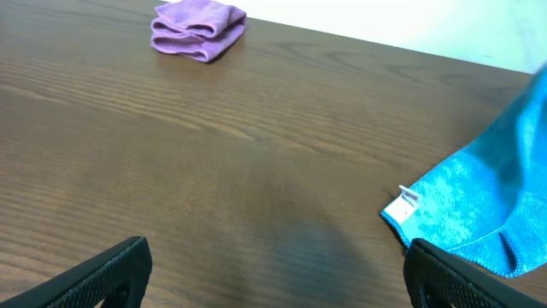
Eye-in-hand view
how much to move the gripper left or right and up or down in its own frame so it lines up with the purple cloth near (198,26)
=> Left 0.113 meters, then up 0.063 meters
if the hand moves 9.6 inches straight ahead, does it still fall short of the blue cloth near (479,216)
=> No
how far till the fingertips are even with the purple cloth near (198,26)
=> 0.374 meters
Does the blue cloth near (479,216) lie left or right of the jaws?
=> Right
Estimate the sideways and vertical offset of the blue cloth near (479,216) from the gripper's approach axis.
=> Right 0.213 meters, then down 0.112 meters
